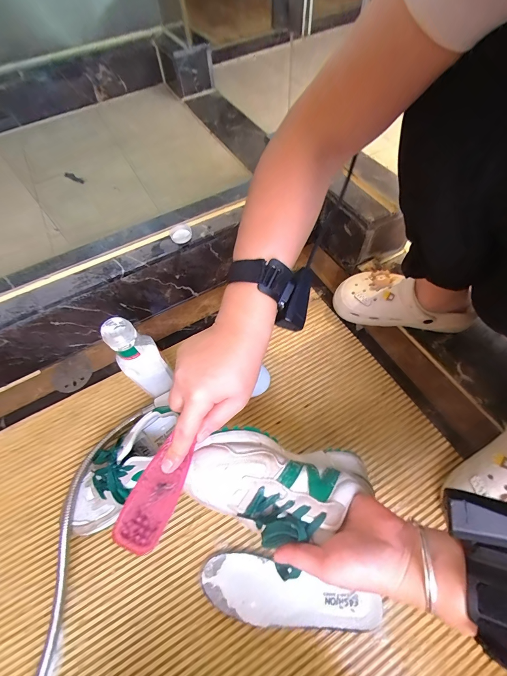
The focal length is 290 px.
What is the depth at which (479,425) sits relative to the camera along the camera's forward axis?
0.51 meters

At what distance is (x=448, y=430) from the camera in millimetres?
505

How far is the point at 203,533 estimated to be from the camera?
17.22 inches

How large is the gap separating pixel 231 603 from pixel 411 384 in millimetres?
448

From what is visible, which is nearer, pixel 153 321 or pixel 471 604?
pixel 471 604

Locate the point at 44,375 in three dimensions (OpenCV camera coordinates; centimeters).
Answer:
(-41.8, 7.6, 58.9)

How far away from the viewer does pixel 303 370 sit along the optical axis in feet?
1.84

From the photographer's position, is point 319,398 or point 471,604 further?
point 319,398

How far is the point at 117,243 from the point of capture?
1.780ft

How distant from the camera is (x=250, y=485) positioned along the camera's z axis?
29.4cm

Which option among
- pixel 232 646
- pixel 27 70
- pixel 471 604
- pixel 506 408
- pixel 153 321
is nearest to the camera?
pixel 471 604

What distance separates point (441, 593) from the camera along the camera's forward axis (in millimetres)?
225

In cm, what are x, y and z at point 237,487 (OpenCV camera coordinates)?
(-1.6, 14.8, 29.2)

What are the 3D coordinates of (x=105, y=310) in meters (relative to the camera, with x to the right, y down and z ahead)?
(-0.284, -0.052, 0.563)

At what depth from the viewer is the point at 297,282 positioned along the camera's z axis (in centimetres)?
32.8

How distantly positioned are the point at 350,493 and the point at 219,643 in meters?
0.28

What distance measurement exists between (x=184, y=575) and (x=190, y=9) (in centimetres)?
180.5

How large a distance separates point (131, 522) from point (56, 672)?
314 mm

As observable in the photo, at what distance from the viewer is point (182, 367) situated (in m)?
0.28

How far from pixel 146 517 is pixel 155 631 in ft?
0.86

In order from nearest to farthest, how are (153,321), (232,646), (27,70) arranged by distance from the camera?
(232,646) < (153,321) < (27,70)

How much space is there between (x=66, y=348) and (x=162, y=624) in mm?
480

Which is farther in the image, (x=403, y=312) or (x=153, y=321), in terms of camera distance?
(x=153, y=321)
